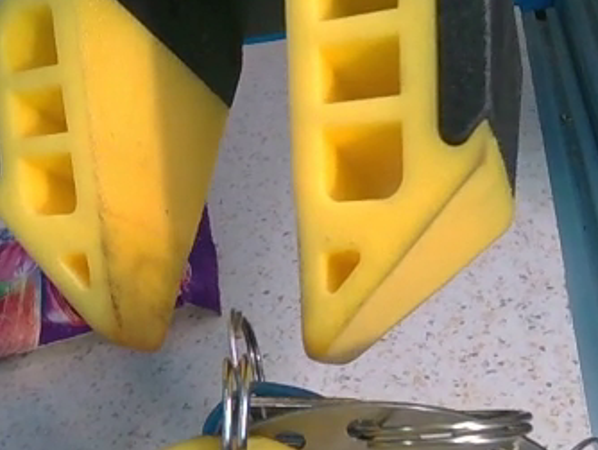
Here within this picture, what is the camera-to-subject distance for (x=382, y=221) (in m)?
0.09

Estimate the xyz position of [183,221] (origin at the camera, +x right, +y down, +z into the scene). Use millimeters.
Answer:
(-22, -1, 130)

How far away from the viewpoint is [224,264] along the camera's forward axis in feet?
1.37

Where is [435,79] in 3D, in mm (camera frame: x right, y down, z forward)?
(16, -18, 87)

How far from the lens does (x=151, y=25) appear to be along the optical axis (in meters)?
0.12

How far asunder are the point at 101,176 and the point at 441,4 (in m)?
0.06

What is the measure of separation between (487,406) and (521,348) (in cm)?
3.6

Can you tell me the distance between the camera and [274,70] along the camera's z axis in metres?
0.61

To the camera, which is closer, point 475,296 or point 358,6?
point 358,6

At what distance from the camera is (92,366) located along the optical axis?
1.212 ft

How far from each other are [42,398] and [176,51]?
0.923ft

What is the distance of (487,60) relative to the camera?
8.5 cm

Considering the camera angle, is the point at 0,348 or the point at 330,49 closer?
the point at 330,49

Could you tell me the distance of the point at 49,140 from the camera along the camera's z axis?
0.11m

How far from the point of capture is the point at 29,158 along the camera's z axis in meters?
0.11

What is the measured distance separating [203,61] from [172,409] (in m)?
0.23

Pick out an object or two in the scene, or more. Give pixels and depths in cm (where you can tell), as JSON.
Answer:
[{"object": "keyring", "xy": [239, 377]}, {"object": "purple snack packet", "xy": [4, 305], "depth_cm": 37.7}]

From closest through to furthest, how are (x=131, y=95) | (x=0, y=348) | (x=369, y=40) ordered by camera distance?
1. (x=369, y=40)
2. (x=131, y=95)
3. (x=0, y=348)
